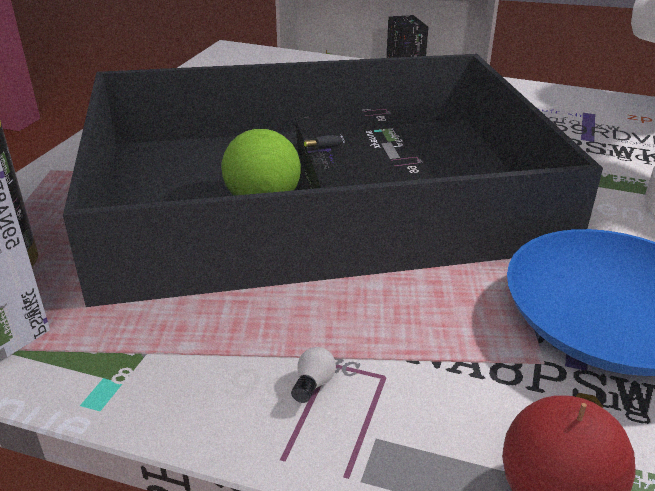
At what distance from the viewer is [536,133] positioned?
23.15 inches

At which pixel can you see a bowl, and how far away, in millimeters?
(623, 302), 483 millimeters

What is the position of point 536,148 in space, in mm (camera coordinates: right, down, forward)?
(183, -85, 591)

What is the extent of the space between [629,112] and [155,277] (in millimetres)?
586

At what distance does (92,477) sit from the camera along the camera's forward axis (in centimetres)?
113.6

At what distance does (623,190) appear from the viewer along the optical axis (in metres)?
0.63

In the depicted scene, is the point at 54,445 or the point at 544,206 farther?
the point at 544,206

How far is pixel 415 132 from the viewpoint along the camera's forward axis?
72.0 centimetres

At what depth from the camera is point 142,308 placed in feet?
1.59

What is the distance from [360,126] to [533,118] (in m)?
0.16

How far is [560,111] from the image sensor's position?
782 millimetres

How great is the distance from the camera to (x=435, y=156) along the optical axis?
0.67 meters

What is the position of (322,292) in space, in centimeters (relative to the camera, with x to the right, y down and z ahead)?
(-0.3, 3.4, 49.9)

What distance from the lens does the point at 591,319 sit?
0.47 meters

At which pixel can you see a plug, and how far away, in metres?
(323, 142), 0.588 metres

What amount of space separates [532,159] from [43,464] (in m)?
0.96

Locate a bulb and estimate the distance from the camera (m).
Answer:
(313, 372), 0.408 m

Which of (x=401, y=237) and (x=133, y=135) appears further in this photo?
(x=133, y=135)
